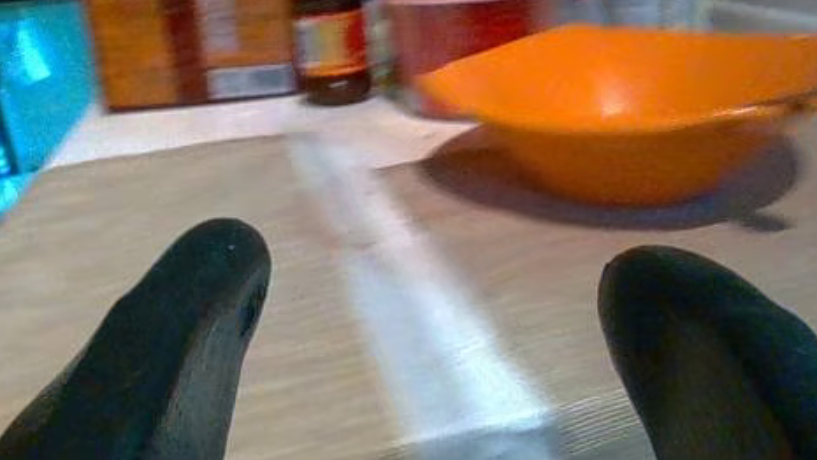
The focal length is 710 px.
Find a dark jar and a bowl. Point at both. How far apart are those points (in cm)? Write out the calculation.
Dark jar: at (331, 57), depth: about 53.3 cm
Bowl: at (689, 118), depth: about 25.9 cm
Difference in the image plane: about 17.0 cm
Depth difference = 53.3 - 25.9 = 27.4 cm
Distance = sqrt(difference in the image plane^2 + depth difference^2) = sqrt(17.0^2 + 27.4^2) = 32.2 cm
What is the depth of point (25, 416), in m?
0.07
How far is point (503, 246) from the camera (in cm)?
30.5
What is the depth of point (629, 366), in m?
0.10
